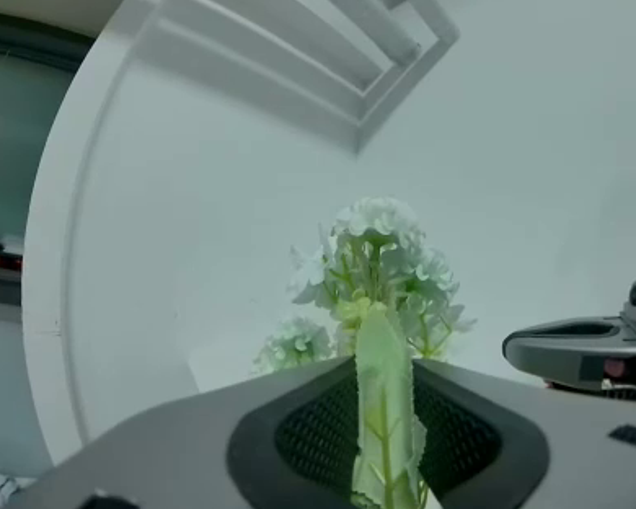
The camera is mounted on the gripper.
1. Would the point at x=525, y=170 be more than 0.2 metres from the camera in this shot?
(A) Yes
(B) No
A
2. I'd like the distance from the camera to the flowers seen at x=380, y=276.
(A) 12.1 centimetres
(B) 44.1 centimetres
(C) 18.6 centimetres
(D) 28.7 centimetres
A
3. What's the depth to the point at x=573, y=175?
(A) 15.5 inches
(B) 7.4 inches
A
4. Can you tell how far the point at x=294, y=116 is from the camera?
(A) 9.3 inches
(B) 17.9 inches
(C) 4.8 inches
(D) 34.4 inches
D
